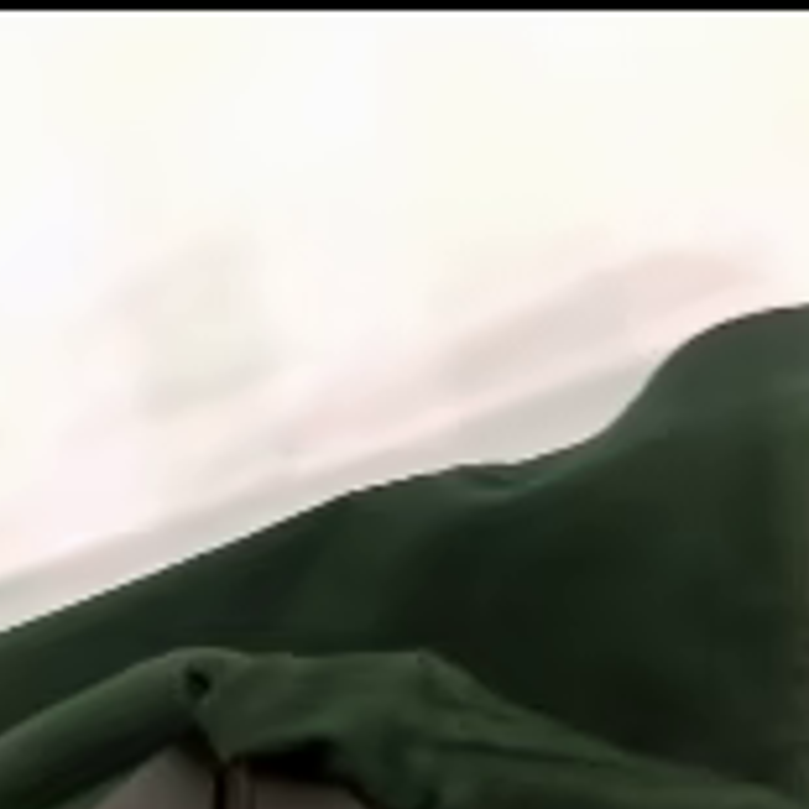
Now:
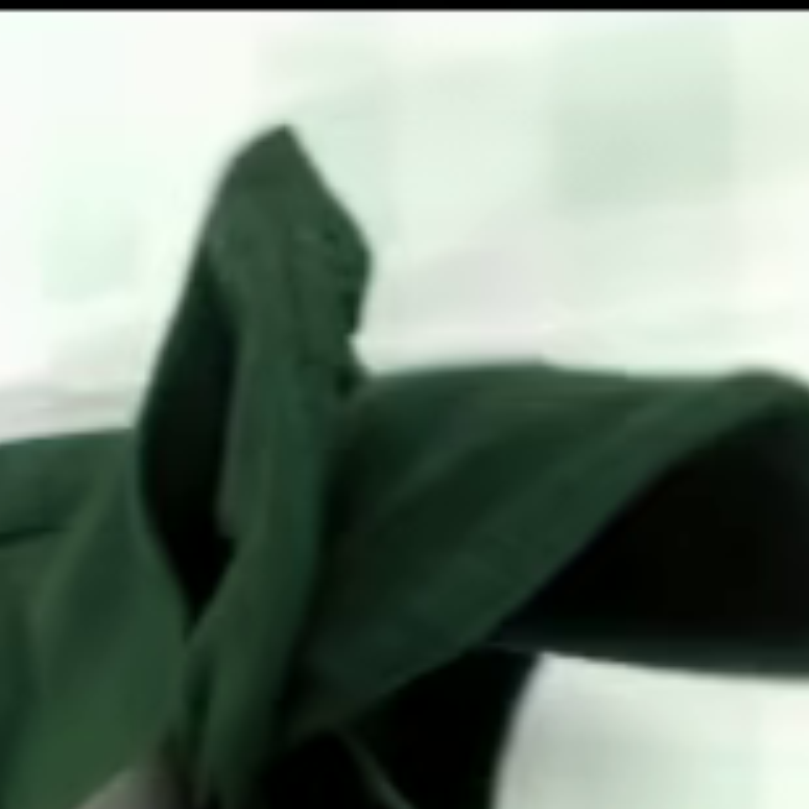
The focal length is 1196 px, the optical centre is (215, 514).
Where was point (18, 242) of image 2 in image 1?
out of view
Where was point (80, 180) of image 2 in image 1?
out of view
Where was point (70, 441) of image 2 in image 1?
out of view
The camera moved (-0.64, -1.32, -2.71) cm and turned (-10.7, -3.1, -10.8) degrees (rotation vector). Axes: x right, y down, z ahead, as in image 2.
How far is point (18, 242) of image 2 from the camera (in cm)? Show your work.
In image 1: out of view, so can't triangulate
Estimated depth ≈ 35.8 cm
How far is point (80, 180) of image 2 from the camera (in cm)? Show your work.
In image 1: out of view, so can't triangulate
Estimated depth ≈ 34.4 cm
